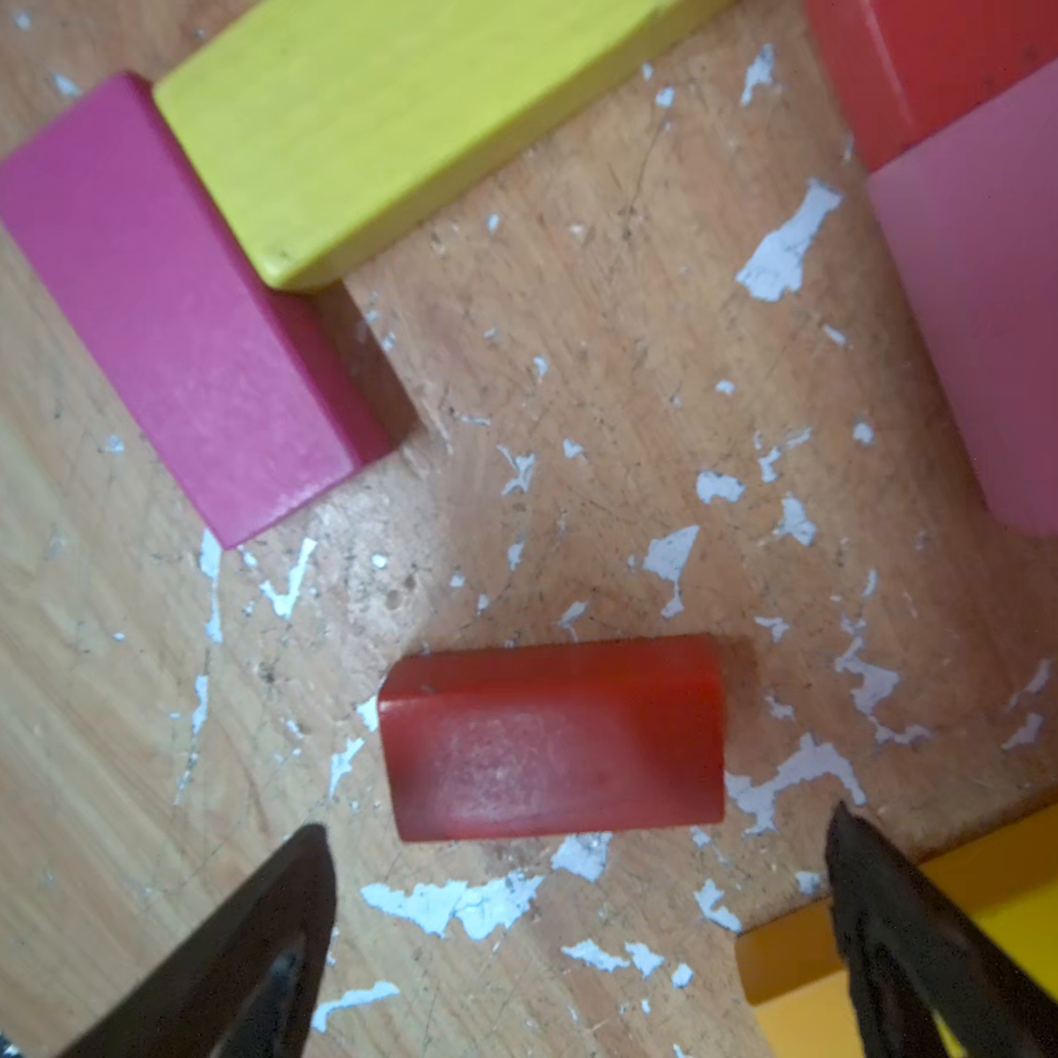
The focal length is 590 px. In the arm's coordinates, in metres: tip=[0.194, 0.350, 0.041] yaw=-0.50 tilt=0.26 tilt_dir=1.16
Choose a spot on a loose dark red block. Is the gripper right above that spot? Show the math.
Loose dark red block: pixel (550, 738)
Spot straight below the gripper: (586, 804)
Error right in the image ~ -0.007 m
Error up in the image ~ 0.012 m
Image right, in the arm's axes = (cos(yaw), sin(yaw)) = (cos(-0.50), sin(-0.50)) = (0.878, -0.479)
Image up, in the arm's axes = (-sin(yaw), cos(yaw)) = (0.479, 0.878)
Move = error right * image right + error up * image up = -0.007 * (0.878, -0.479) + 0.012 * (0.479, 0.878) = (0.000, 0.014) m
New position = tip + move = (0.194, 0.350) + (0.000, 0.014) = (0.194, 0.364) m
Distance to move = sqrt(0.000**2 + 0.014**2) = 0.014 m
Lined up (within 0.02 m)? 0.014 < 0.02, so yes
